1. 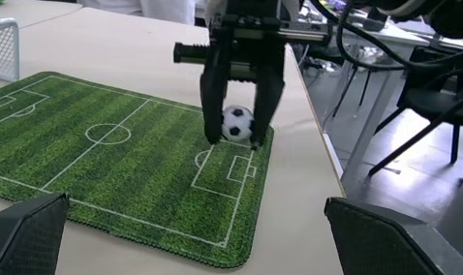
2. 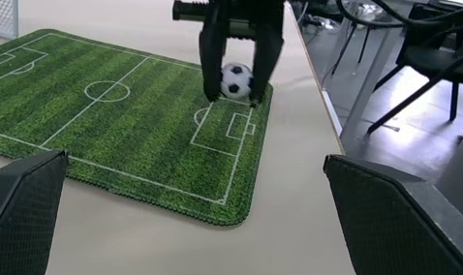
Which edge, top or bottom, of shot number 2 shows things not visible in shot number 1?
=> Bottom.
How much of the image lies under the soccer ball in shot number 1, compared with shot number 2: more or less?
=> Less.
